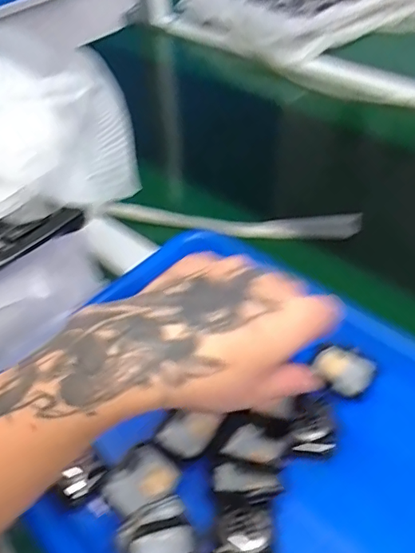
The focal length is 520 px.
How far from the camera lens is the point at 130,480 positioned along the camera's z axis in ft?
1.08

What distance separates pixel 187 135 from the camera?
1049 mm

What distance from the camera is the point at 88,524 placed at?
0.31 meters

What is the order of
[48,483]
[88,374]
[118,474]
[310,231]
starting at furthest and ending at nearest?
[310,231] → [118,474] → [48,483] → [88,374]

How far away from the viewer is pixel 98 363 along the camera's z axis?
22.0 centimetres

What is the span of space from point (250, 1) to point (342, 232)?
499 mm

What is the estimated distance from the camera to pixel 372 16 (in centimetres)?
76.9

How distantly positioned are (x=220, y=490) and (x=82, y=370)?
138 mm

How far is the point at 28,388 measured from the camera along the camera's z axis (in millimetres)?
223

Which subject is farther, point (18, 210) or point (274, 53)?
point (274, 53)

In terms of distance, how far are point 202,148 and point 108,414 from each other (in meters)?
0.91

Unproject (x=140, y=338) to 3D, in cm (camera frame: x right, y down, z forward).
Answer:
(-2.9, 2.6, 22.3)

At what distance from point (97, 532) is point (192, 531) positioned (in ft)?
0.19

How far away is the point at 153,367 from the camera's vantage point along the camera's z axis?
0.22 meters

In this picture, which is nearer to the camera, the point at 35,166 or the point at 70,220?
the point at 35,166

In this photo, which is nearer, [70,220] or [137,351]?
[137,351]

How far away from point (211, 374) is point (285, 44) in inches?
24.74

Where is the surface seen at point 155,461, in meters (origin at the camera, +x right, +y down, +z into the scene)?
(-0.034, 0.119, 0.337)

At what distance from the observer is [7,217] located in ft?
1.06

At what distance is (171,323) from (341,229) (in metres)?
0.30

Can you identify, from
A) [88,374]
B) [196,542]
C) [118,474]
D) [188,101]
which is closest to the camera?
[88,374]

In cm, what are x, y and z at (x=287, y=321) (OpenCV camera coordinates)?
(3.9, 2.2, 25.5)

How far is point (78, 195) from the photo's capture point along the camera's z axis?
13.57 inches
